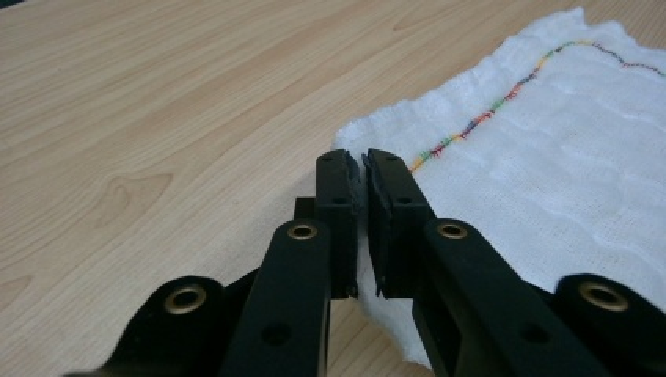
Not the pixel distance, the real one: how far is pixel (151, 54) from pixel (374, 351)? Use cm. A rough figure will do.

Roughly 21 centimeters in a straight line.

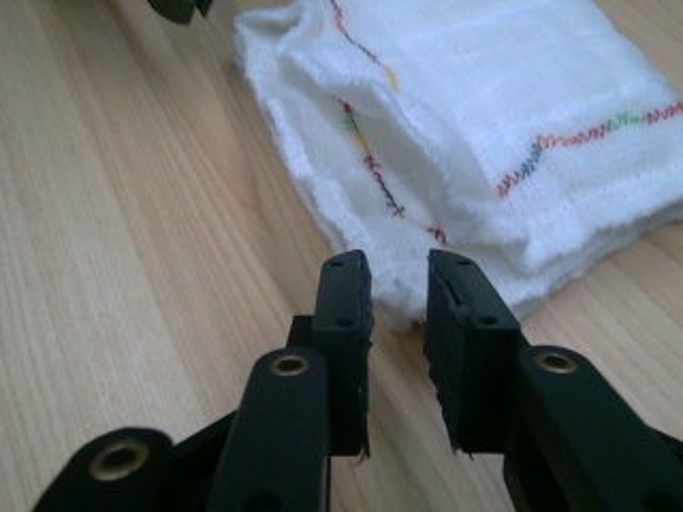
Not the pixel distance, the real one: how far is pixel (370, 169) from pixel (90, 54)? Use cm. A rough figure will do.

Roughly 14 centimeters in a straight line.

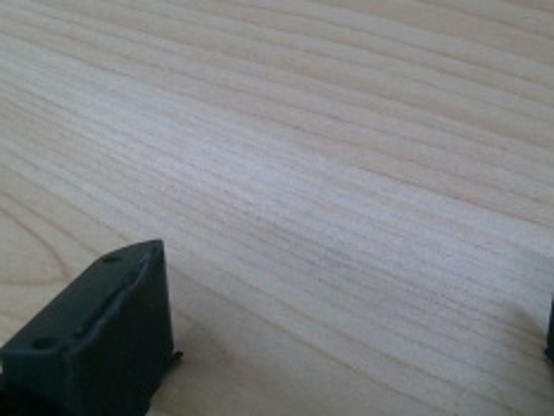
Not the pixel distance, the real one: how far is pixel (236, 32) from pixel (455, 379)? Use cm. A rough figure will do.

Roughly 11 centimeters in a straight line.

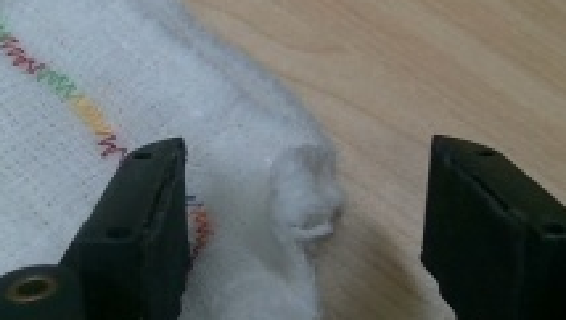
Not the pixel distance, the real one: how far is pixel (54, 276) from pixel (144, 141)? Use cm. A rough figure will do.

Roughly 4 centimeters in a straight line.

